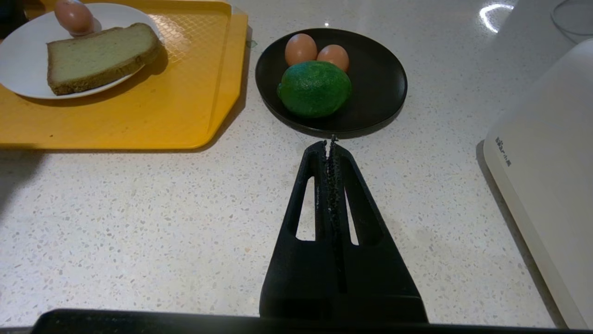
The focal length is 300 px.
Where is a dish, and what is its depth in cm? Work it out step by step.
Position in the image: (380, 79)
Opposite edges: (255, 80), (407, 85)
Span in pixels = √((407 - 255)² + (85 - 80)²) = 152 px
Real span ≈ 19.8 cm
Depth = focal length · real span / span in pixels = 300 · 19.8 / 152 = 39.1 cm
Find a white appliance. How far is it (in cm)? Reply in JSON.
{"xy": [551, 185], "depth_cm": 25.0}
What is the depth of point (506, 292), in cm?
27.6
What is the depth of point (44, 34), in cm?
41.4
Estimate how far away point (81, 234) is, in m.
0.28
